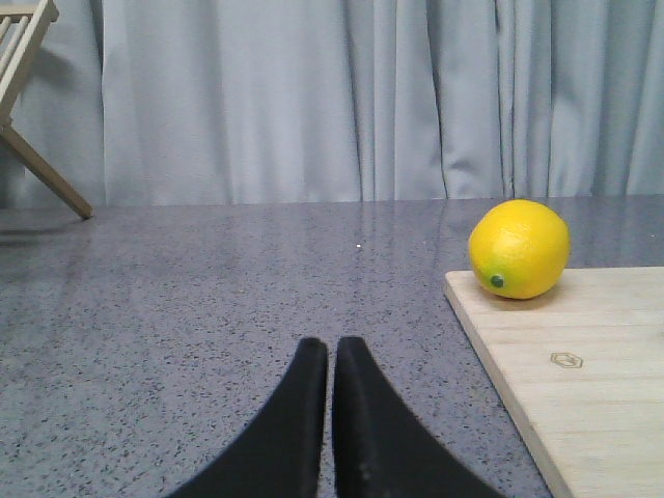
Operator: Checking: how far is the point at (251, 394) from my camera right now? Roughly is fine. Use a full sentence.
Robot: From the lens, the point at (251, 394) is about 12 in away.
Operator: Checking: how far is the point at (224, 100) from my camera right now? Roughly is fine. Use a full sentence.
Robot: The point at (224, 100) lies at roughly 29 in from the camera.
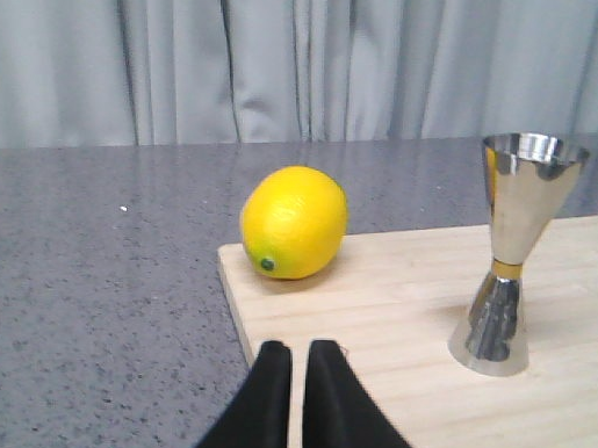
Operator: Checking: how far is the point at (124, 250) from my camera right now? Roughly is fine. Use a full sentence.
Robot: From the lens, the point at (124, 250) is about 17 in away.
Operator: Checking: how far is the point at (334, 28) from my camera right now? Roughly is fine. Use a full sentence.
Robot: The point at (334, 28) lies at roughly 28 in from the camera.
